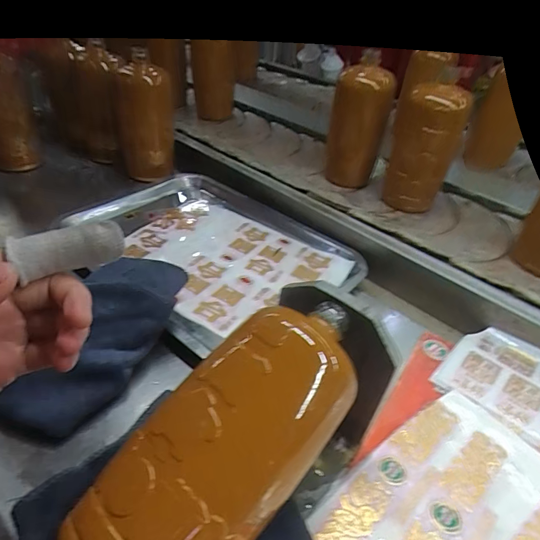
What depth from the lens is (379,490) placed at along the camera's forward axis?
29.8cm

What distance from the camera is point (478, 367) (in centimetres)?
40.5

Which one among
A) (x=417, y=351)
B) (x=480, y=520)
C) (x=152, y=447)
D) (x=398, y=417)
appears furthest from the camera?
(x=417, y=351)

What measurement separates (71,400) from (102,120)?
44.8cm

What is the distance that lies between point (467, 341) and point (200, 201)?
41.9cm

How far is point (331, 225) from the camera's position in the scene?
1.813ft

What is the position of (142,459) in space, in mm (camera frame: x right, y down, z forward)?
(-63, 93, 193)

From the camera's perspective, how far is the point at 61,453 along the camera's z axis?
1.000 feet

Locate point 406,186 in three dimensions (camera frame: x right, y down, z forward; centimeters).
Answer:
(19.7, -12.1, 56.8)

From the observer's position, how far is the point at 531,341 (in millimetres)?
428

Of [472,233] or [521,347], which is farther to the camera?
[472,233]

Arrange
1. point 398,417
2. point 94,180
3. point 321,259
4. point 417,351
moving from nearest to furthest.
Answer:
point 398,417 < point 417,351 < point 321,259 < point 94,180

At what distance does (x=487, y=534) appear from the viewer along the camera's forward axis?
276 millimetres

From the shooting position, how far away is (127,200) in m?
0.592

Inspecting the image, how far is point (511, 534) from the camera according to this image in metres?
0.277

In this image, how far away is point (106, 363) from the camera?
0.337 m

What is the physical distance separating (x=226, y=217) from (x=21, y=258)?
399 mm

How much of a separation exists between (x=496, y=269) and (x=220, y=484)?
452mm

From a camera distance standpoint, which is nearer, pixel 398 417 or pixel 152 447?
pixel 152 447

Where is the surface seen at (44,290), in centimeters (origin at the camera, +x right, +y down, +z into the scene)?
(-12.9, 1.2, 22.5)

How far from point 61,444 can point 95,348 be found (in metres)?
0.077

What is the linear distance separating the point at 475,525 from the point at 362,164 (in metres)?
0.511

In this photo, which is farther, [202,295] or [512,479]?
[202,295]
